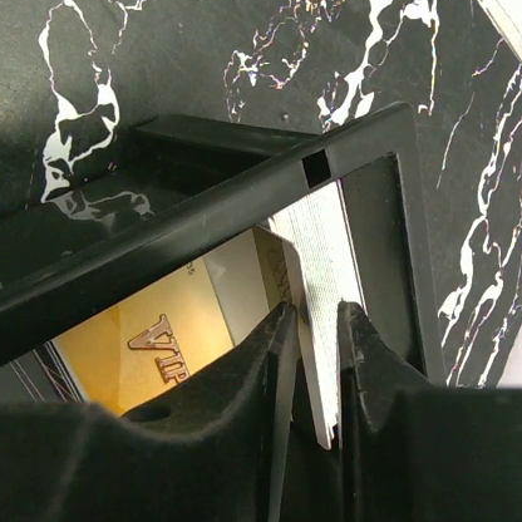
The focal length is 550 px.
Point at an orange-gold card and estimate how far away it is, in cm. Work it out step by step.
Pixel: (136, 349)
Edge pixels: (78, 382), (219, 304)
Size in pixels = √((219 - 78)² + (382 - 304)²) = 161 px
Physical size ≈ 4.7 cm
Depth = focal length · physical size / size in pixels = 550 · 4.7 / 161 = 16.1 cm
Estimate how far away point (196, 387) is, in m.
0.09
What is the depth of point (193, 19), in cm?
17.2
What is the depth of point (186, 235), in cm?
10.0
